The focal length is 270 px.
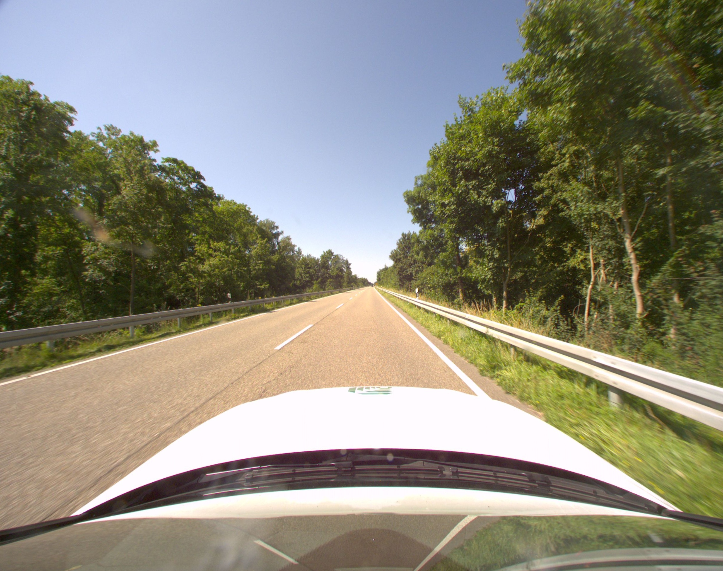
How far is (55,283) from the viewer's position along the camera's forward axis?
14.5 m

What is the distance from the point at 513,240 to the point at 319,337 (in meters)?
11.9

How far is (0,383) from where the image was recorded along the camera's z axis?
181 inches

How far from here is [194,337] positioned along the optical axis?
857 cm

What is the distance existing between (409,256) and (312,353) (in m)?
37.4

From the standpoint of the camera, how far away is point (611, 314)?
6682mm

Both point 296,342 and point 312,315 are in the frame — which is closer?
point 296,342

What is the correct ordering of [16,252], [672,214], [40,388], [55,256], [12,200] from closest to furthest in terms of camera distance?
[40,388] → [672,214] → [12,200] → [16,252] → [55,256]

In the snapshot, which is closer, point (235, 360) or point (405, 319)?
point (235, 360)

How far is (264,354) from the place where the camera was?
6171 millimetres

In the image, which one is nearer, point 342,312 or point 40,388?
point 40,388

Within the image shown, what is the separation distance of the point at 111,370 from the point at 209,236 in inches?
1178

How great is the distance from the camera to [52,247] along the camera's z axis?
50.8 feet

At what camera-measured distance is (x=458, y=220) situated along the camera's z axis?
1402cm

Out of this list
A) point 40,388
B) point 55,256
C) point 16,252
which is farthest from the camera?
point 55,256

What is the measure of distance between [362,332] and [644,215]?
870 centimetres

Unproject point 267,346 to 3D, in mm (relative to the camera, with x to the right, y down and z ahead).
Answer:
(-2583, 1602, 7028)

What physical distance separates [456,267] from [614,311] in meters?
14.9

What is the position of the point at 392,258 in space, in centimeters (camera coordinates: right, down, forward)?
(440, -424, 4611)

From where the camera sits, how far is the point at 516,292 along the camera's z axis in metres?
20.8

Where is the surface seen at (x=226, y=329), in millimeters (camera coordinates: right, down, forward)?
(-5309, 1691, 10263)

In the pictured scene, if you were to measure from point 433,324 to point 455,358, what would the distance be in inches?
119

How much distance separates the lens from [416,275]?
41.0 meters
